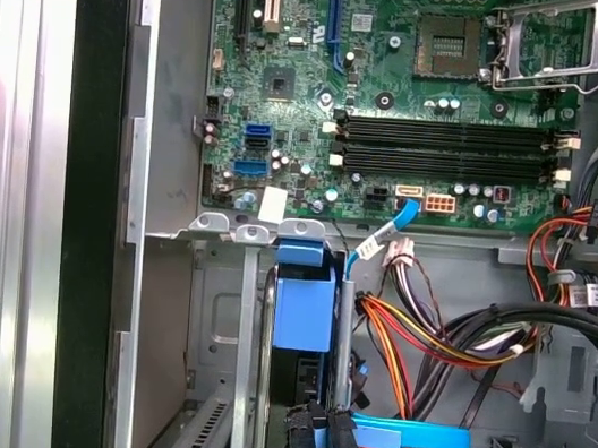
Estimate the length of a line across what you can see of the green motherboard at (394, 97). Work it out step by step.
Real size ≈ 24.6 cm
Edges: (208, 84), (577, 110)
Size in pixels = √((577 - 208)² + (110 - 84)²) = 370 px
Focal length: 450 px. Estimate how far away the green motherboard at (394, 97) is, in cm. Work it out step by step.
Depth = focal length × real size / size in pixels = 450 × 24.6 / 370 = 29.9 cm
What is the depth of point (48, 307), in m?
0.343
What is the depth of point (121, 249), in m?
0.160
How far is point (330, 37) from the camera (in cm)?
29.3
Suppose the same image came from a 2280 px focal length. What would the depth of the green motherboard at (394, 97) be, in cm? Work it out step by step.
Depth = focal length × real size / size in pixels = 2280 × 24.6 / 370 = 151.6 cm
